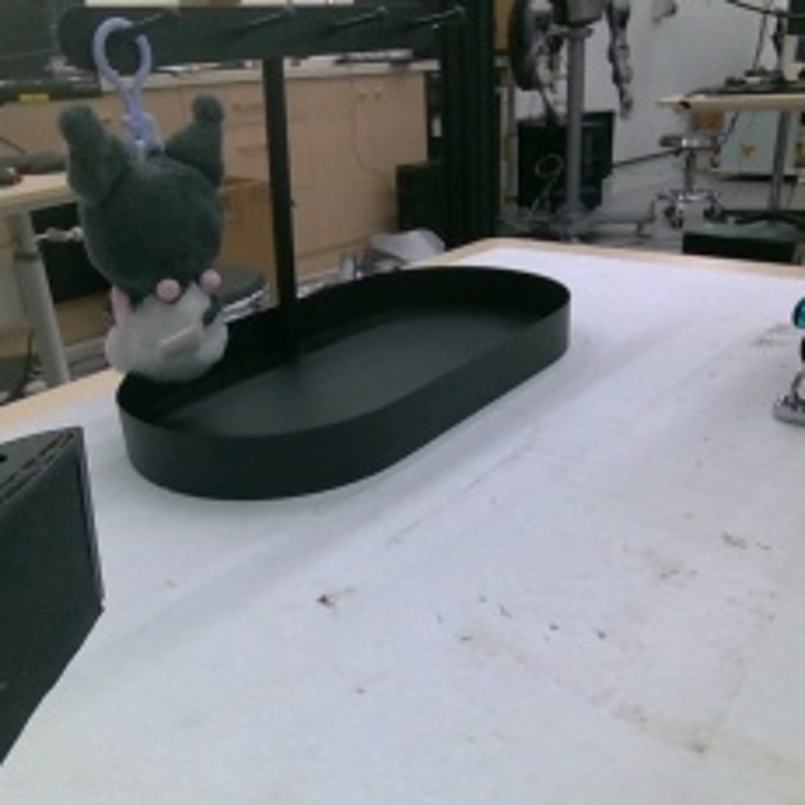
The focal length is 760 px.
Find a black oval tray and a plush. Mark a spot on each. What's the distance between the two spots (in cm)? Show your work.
Black oval tray: at (358, 369), depth ≈ 44.7 cm
Plush: at (141, 187), depth ≈ 32.6 cm
Gap across the image ≈ 11.4 cm
Depth gap = 44.7 − 32.6 = 12.1 cm
Straight-line distance = √(gap across the image² + depth gap²) = √(11.4² + 12.1²) = 16.6 cm
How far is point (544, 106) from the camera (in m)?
3.503
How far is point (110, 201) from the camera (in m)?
0.326
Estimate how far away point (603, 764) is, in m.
0.188
